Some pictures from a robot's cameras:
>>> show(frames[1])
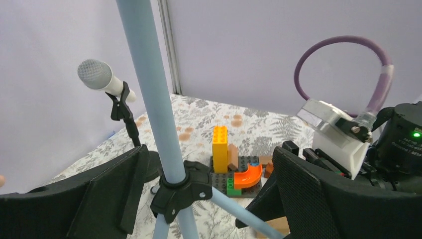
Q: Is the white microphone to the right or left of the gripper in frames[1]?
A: left
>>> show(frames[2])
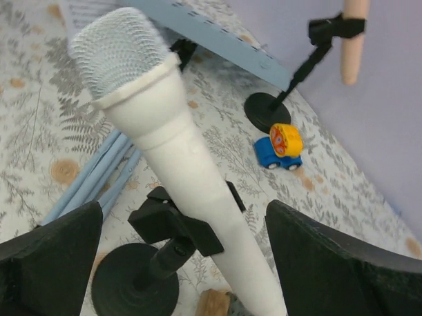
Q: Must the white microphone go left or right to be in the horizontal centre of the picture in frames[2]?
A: right
